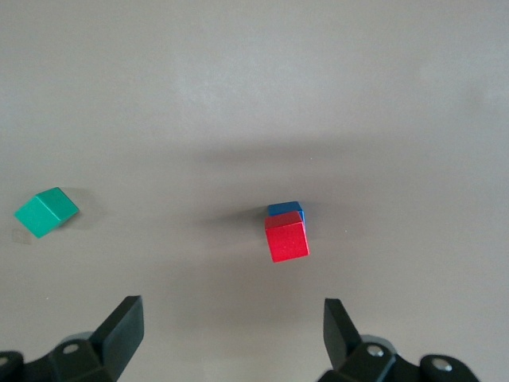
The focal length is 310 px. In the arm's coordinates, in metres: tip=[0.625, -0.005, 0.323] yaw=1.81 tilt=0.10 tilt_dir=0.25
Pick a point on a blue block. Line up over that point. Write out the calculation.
Blue block: pixel (284, 209)
Spot straight below the gripper: (247, 186)
Gap right in the image ≈ 0.055 m
Gap up in the image ≈ -0.031 m
Image right, in the arm's axes = (cos(yaw), sin(yaw)) = (cos(1.81), sin(1.81)) = (-0.237, 0.972)
Image up, in the arm's axes = (-sin(yaw), cos(yaw)) = (-0.972, -0.237)
Move = gap right × image right + gap up × image up = 0.055 × (-0.237, 0.972) + (-0.031) × (-0.972, -0.237) = (0.017, 0.061) m
Target = tip + move = (0.625, -0.005) + (0.017, 0.061) = (0.642, 0.056) m
Distance to move = √(0.017² + 0.061²) = 0.063 m
Lined up before moving (within 0.02 m)? 0.063 ≥ 0.02, so no
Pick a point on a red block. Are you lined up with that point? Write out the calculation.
Red block: pixel (286, 237)
Spot straight below the gripper: (247, 186)
Gap right in the image ≈ 0.052 m
Gap up in the image ≈ -0.050 m
Image right, in the arm's axes = (cos(yaw), sin(yaw)) = (cos(1.81), sin(1.81)) = (-0.237, 0.972)
Image up, in the arm's axes = (-sin(yaw), cos(yaw)) = (-0.972, -0.237)
Move = gap right × image right + gap up × image up = 0.052 × (-0.237, 0.972) + (-0.050) × (-0.972, -0.237) = (0.036, 0.062) m
Target = tip + move = (0.625, -0.005) + (0.036, 0.062) = (0.661, 0.057) m
Distance to move = √(0.036² + 0.062²) = 0.072 m
Lined up (within 0.02 m)? 0.072 ≥ 0.02, so no
